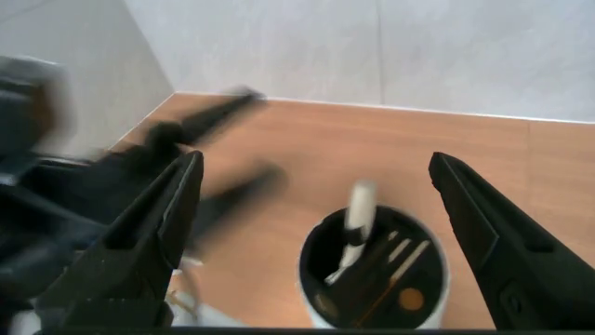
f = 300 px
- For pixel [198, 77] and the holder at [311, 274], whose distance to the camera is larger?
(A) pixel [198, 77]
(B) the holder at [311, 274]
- (A) pixel [198, 77]
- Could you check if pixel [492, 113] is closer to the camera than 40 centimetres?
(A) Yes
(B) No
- (B) No
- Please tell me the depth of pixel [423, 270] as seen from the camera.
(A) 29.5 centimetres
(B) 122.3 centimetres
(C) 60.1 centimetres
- (A) 29.5 centimetres
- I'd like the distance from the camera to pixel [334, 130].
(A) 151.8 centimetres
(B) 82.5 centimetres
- (B) 82.5 centimetres
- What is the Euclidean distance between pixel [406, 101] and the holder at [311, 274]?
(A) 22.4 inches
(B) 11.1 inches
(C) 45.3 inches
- (A) 22.4 inches
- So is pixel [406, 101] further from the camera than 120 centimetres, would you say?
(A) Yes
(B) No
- (B) No
